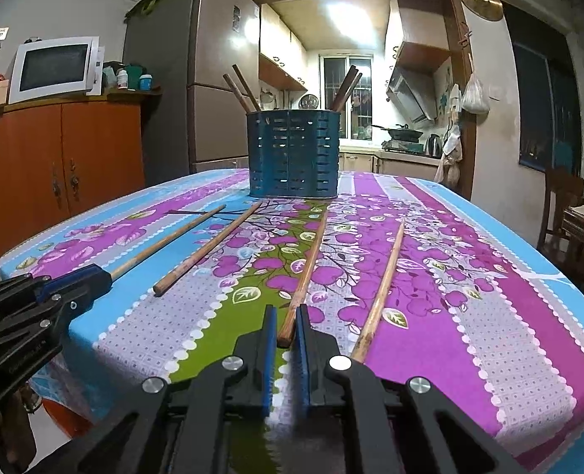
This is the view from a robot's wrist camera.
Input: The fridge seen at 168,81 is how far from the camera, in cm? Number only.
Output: 91.1
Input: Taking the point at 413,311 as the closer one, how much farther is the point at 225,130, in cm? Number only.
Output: 99.3
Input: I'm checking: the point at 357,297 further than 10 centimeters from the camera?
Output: Yes.
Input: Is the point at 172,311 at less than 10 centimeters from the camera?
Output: No.
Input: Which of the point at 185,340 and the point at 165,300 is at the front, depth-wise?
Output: point at 185,340
